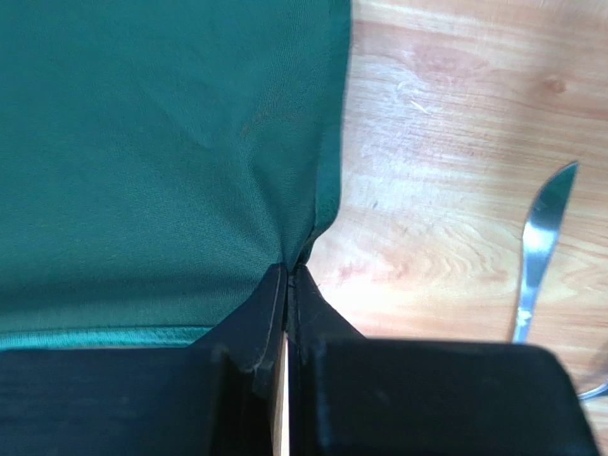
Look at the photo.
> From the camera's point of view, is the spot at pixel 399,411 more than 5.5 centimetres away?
Nope
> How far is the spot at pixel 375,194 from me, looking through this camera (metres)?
0.189
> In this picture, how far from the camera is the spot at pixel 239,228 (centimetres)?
19.1
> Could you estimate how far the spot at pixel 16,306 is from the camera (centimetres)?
21.6
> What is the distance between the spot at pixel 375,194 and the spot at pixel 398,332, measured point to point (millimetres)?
82
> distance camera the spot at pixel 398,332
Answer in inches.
8.8
